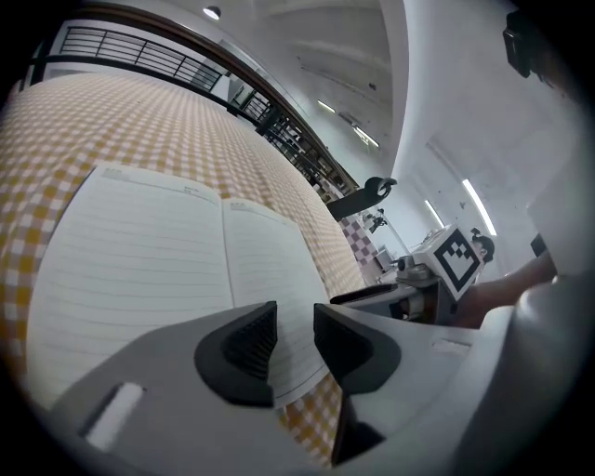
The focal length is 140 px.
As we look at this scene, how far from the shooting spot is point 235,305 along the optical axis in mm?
99

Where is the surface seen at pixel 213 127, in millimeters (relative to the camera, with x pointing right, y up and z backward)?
(-210, 271, -267)

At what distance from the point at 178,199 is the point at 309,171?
1.328 meters

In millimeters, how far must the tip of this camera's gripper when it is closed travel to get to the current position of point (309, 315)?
56

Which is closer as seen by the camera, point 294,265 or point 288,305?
point 288,305

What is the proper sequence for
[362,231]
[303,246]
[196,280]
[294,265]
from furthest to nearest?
[362,231] > [303,246] > [294,265] > [196,280]

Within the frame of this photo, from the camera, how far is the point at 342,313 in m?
0.082

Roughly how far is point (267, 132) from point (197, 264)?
1138 mm

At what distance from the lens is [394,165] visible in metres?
3.121

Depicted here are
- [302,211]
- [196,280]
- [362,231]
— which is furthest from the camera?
[362,231]

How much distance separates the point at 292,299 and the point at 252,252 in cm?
6.8

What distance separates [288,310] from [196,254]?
102mm

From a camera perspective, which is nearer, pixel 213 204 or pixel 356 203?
pixel 213 204

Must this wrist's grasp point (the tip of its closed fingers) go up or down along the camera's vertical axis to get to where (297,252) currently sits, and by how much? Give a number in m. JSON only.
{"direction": "up", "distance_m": 0.028}

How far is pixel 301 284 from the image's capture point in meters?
0.173

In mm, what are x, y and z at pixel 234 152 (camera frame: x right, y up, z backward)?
(-140, 186, -272)

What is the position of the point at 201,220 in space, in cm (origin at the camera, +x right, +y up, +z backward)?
(-9.1, 1.4, -11.8)

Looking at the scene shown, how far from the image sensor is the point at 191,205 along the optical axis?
117 mm

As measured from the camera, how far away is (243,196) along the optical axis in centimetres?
20.4

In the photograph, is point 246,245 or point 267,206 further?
point 267,206

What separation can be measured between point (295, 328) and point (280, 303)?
0.098 ft

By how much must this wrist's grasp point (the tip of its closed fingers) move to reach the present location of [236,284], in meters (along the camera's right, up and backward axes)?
(-0.060, 0.011, -0.002)

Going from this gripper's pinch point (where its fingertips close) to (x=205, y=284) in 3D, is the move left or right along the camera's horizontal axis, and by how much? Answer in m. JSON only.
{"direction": "left", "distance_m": 0.077}

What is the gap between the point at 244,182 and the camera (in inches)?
9.05

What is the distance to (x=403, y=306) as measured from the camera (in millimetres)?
125

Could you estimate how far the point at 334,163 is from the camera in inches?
67.33

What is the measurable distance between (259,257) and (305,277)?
0.073 m
